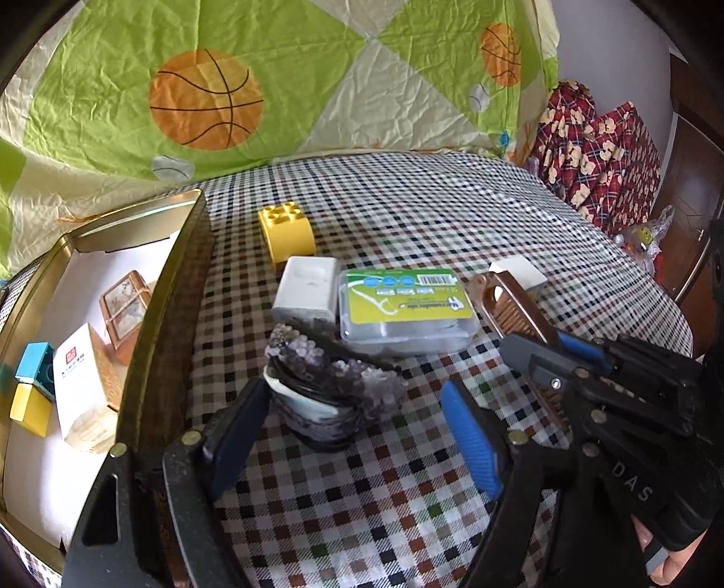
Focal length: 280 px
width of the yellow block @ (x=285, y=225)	3 centimeters
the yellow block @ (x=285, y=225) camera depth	18 centimeters
